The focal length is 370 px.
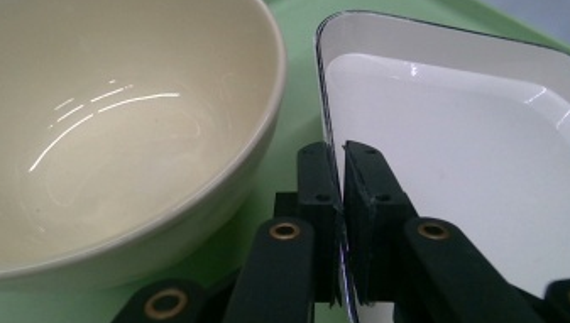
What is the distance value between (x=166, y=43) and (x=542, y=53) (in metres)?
0.183

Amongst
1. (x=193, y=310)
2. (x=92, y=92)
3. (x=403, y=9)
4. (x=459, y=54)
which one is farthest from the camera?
(x=403, y=9)

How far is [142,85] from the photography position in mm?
171

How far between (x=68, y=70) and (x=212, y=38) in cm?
6.3

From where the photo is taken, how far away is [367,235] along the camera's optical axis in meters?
0.076

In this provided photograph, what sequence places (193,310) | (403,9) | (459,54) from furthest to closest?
(403,9), (459,54), (193,310)

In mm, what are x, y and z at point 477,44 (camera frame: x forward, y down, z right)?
(184, -60, 100)

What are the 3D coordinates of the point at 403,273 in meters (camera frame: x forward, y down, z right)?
(0.071, 0.022, 0.023)

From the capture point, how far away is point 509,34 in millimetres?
208

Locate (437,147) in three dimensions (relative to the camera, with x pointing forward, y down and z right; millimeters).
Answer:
(163, -6, 69)

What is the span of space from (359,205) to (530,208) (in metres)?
0.108

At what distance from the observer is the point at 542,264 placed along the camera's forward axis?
125 millimetres

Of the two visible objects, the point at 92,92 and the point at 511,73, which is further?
the point at 511,73

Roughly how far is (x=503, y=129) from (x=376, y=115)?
6.4cm

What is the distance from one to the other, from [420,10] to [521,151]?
0.114 meters

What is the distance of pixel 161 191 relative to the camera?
15.4cm

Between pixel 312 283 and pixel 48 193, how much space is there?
0.437ft

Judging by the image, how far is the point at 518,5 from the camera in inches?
9.39

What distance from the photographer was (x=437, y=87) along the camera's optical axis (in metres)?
0.185

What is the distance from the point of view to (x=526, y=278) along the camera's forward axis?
4.76 inches

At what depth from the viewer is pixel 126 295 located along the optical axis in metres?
0.128

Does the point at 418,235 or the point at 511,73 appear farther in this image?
the point at 511,73

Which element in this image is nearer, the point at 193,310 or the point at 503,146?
the point at 193,310
